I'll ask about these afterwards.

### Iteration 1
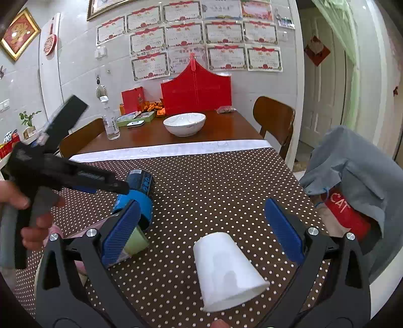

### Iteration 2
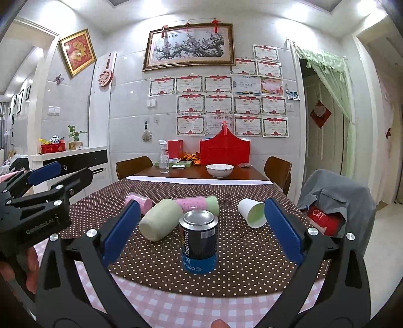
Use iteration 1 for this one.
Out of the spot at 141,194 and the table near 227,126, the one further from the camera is the table near 227,126.
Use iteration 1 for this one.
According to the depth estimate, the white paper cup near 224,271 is 4.6in from the camera.
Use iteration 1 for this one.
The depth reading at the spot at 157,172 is 15.0in.
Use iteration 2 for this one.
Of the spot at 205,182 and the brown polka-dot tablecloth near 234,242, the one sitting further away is the spot at 205,182.
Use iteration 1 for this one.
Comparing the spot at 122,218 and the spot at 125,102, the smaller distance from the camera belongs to the spot at 122,218.
